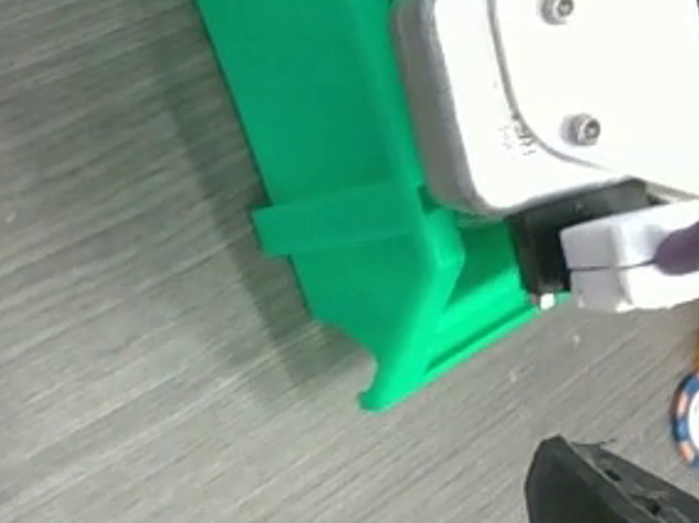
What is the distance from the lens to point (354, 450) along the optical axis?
13.11 inches

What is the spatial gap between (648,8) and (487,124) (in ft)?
0.102

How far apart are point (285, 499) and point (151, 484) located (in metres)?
0.045

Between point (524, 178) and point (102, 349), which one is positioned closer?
point (524, 178)

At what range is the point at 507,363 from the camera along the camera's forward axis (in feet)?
1.225

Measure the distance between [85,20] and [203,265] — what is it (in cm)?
7.6

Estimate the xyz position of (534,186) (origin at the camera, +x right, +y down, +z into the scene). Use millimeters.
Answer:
(30, -12, 177)

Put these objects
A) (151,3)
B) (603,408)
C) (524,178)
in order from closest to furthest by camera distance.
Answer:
(524,178) → (151,3) → (603,408)

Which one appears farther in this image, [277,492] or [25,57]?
[277,492]

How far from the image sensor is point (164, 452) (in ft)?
0.967

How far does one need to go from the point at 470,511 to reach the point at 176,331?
0.125 meters

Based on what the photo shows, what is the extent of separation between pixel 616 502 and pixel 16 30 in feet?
0.721

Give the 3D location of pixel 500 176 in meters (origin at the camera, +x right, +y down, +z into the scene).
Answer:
(0.024, -0.013, 0.176)

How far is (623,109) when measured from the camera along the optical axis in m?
0.177

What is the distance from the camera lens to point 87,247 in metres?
0.287

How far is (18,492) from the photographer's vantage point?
0.269m

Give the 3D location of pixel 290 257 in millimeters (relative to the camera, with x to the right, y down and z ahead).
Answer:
(-19, -1, 325)

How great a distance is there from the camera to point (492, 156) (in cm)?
17.5

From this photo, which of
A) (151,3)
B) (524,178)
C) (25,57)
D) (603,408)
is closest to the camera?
(524,178)

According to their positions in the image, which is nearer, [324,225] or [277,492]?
[324,225]

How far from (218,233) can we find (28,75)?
2.74 inches

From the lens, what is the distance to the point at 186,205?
30.7 cm

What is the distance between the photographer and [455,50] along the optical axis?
0.171m
